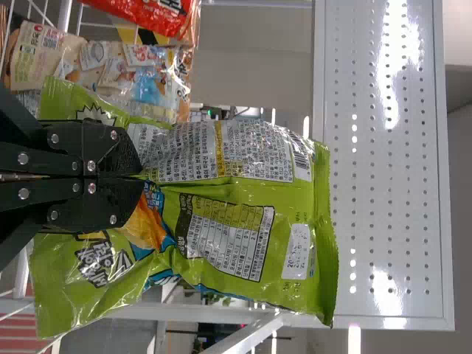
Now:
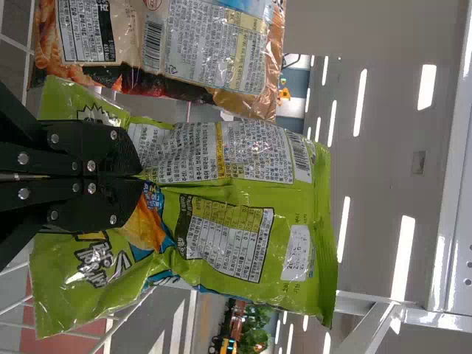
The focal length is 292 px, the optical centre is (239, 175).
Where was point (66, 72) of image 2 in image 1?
hidden
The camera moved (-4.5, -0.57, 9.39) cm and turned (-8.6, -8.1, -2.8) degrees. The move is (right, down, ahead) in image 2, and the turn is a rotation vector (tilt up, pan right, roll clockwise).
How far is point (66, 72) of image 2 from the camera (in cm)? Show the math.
Match in image 1: hidden, so can't triangulate
Depth ≈ 21.6 cm
